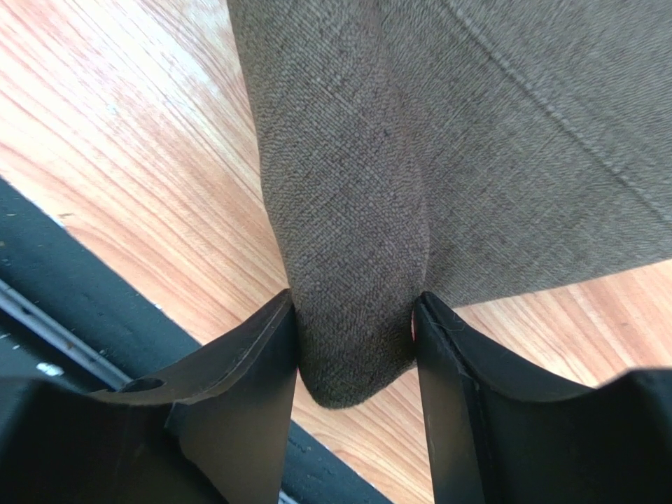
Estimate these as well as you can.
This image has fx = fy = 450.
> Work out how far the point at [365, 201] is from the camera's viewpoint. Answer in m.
I'd estimate 0.123 meters.
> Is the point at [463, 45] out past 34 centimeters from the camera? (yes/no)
no
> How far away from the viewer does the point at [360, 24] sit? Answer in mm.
That's 116 millimeters.
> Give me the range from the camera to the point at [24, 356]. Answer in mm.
Somewhere near 155 millimeters.
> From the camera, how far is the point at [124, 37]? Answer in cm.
It's roughly 13.3 centimeters from the lens.
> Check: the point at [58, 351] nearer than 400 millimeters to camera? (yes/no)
yes
